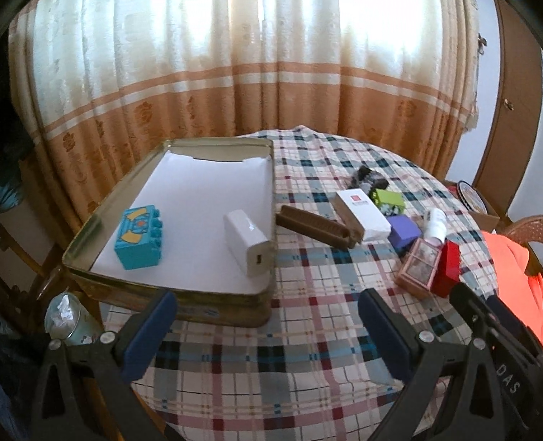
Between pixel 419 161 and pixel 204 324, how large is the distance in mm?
901

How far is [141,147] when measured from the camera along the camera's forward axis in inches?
24.93

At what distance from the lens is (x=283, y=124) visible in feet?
2.077

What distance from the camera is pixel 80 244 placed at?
0.523ft

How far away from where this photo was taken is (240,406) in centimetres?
10.8

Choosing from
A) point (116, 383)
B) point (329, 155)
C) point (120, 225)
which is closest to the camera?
point (116, 383)

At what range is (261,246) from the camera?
0.173 m

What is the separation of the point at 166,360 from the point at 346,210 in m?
0.244

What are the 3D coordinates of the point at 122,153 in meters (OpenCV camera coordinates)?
(-0.560, -0.261, 0.663)

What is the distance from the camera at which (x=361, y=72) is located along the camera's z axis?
0.521 meters

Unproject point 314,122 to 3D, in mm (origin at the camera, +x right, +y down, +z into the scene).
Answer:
(134, -306, 628)

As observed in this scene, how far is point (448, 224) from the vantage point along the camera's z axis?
0.255 meters

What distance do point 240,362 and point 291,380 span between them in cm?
4.0

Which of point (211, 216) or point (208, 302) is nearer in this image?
point (208, 302)

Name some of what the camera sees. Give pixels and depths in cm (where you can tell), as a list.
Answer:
- white box [363,214]: 23.9 cm
- curtain [255,72]: 53.5 cm
- brown case [314,227]: 24.1 cm
- gold metal tray [94,230]: 18.3 cm
- white power bank [246,246]: 16.9 cm
- bin [63,316]

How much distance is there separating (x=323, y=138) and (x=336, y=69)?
248 millimetres

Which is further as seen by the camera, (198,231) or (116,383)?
(198,231)

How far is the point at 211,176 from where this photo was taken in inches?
12.86
